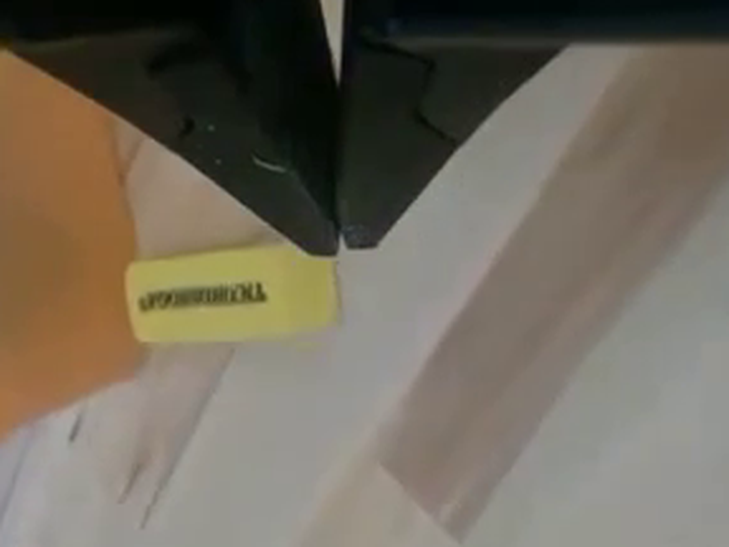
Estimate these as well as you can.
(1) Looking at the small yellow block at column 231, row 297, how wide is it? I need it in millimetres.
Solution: 23 millimetres.
